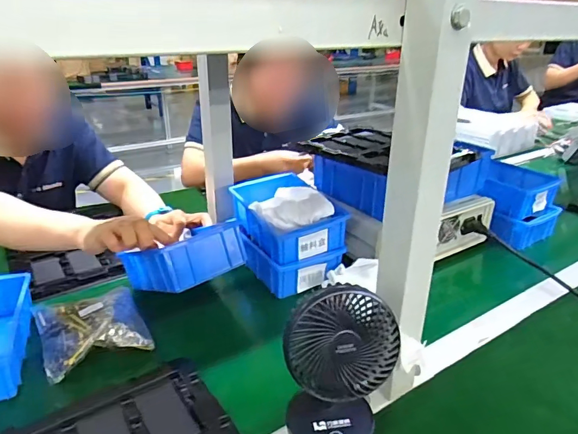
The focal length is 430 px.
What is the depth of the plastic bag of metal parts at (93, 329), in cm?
58.9
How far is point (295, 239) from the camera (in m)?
0.716
